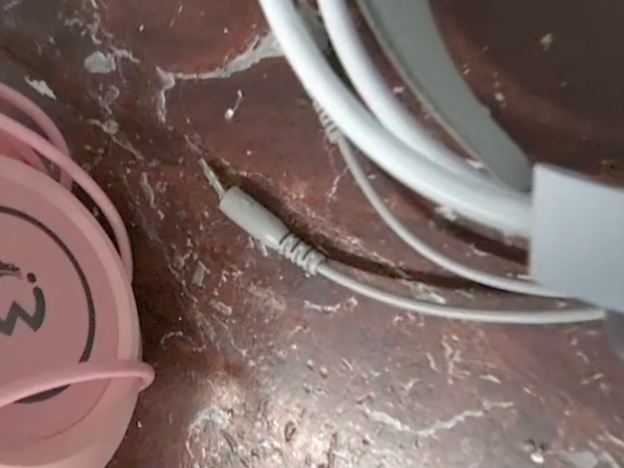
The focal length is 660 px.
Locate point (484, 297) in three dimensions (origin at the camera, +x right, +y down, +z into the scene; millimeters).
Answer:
(42, 14, 181)

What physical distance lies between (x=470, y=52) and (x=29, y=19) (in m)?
0.15

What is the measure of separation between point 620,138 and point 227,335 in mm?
117

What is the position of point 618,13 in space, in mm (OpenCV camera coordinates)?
(68, -48, 164)

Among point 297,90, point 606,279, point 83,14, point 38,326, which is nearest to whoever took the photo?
point 606,279

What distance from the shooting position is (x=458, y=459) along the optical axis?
0.19 m

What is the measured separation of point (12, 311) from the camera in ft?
0.53

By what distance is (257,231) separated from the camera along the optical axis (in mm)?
196

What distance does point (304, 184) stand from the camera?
0.19 meters

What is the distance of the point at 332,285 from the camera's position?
194 millimetres

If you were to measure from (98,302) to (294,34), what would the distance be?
0.308 feet

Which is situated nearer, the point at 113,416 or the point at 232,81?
the point at 113,416

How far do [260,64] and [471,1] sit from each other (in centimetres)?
5.9

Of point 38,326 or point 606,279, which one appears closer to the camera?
point 606,279

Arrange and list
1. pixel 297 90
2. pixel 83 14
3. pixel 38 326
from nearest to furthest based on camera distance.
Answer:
pixel 38 326 → pixel 297 90 → pixel 83 14

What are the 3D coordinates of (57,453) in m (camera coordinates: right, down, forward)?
(-0.062, 0.049, 0.153)

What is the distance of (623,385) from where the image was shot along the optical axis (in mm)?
174

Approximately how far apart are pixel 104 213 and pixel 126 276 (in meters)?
0.02

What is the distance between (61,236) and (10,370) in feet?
0.15

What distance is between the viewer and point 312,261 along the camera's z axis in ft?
0.63

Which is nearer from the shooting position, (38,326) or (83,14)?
(38,326)

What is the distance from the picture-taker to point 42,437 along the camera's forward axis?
0.15 m

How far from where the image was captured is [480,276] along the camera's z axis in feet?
0.55
